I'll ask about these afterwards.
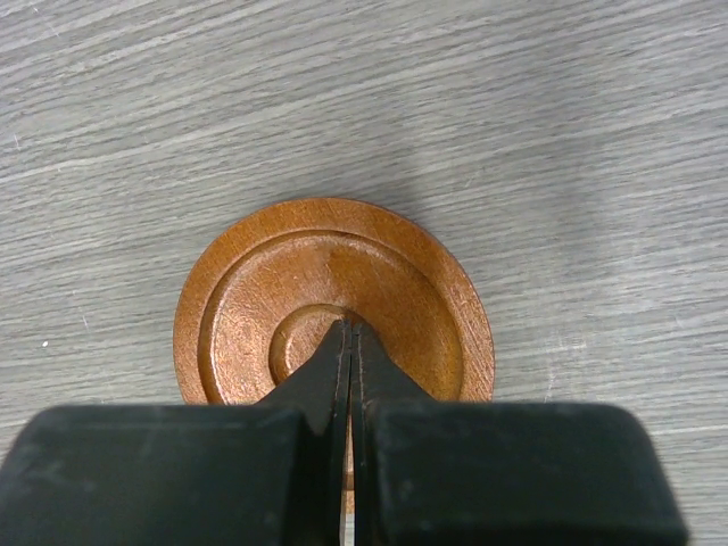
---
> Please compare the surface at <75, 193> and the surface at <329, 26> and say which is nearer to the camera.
Of the surface at <75, 193> and the surface at <329, 26>, the one in front from the camera's view is the surface at <329, 26>.
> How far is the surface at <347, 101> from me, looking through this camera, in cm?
The z-distance from the camera to the surface at <347, 101> is 14.2 cm.
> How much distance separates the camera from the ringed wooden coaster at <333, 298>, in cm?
From the lens, the ringed wooden coaster at <333, 298> is about 14.9 cm away.
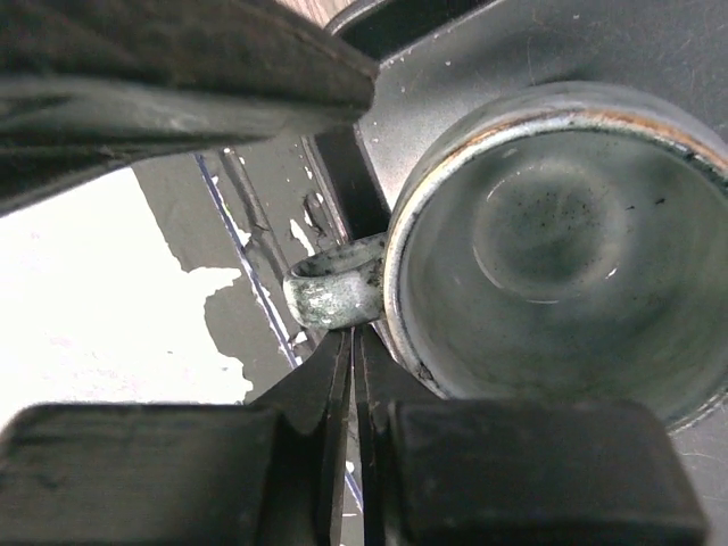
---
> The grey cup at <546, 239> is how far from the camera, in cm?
The depth at the grey cup at <546, 239> is 16.7 cm.
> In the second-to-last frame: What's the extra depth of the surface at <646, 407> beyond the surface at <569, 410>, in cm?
The front-to-back separation from the surface at <569, 410> back to the surface at <646, 407> is 10.7 cm.
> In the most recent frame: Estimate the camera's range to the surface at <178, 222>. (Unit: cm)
The distance from the camera to the surface at <178, 222> is 23.3 cm.
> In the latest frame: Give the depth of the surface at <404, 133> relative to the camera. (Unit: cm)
The surface at <404, 133> appears at a camera distance of 18.2 cm.
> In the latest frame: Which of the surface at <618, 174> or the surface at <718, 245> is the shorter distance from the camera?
Weighing the surface at <618, 174> against the surface at <718, 245> for camera distance, the nearer is the surface at <718, 245>.
